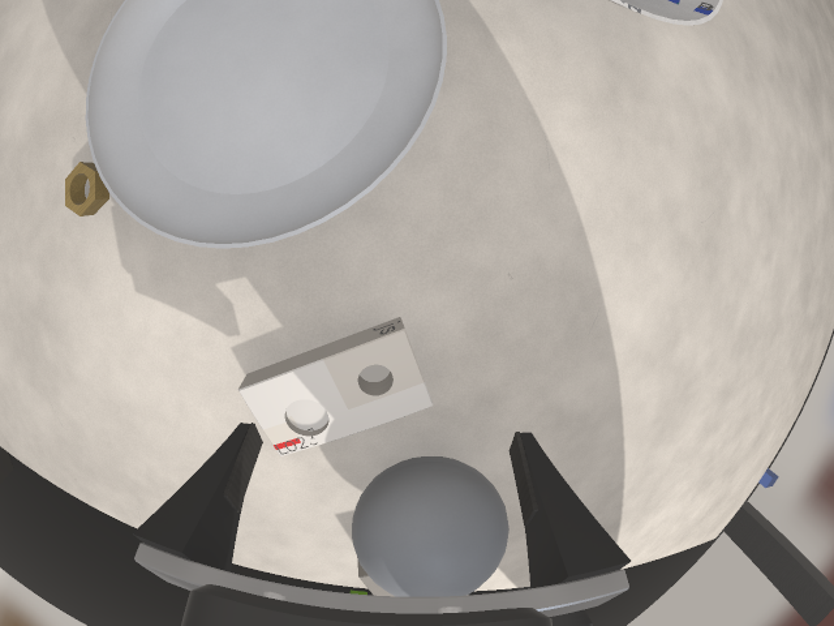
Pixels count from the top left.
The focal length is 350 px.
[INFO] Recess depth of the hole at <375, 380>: 1 cm
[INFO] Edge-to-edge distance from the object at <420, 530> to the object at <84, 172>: 16 cm
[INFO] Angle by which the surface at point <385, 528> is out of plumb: 26°
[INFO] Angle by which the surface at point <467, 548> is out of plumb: 52°
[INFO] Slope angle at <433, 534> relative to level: 50°
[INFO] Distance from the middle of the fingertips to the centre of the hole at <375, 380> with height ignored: 1 cm
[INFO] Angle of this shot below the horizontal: 70°
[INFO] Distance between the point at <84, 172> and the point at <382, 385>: 15 cm
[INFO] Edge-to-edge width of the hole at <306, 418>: 2 cm
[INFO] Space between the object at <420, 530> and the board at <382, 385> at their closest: 2 cm
